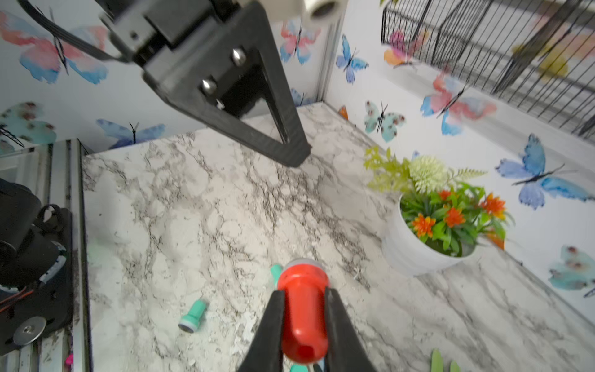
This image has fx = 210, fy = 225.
the surface at (535, 281) or the surface at (444, 343) farther away = The surface at (535, 281).
the surface at (450, 92) or the surface at (127, 303) farther away = The surface at (450, 92).
the surface at (116, 65) or the surface at (165, 283) farther away = The surface at (116, 65).
measured depth of the surface at (420, 111) = 54.7 centimetres.
the surface at (535, 281) to the surface at (420, 111) straight line = 42.1 centimetres.
